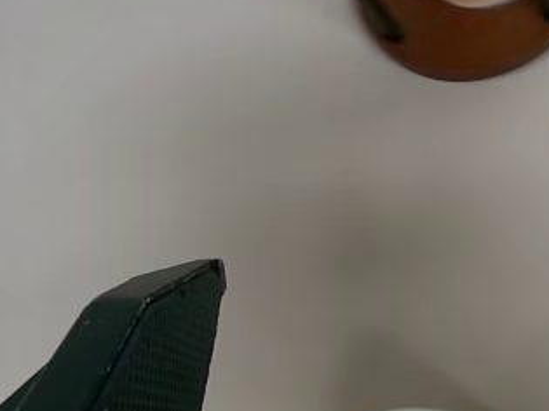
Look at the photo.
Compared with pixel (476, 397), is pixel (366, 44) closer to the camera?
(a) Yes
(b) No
(b)
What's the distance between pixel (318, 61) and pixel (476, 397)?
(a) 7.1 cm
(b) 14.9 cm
(b)
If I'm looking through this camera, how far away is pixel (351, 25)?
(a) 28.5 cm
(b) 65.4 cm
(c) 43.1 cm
(a)
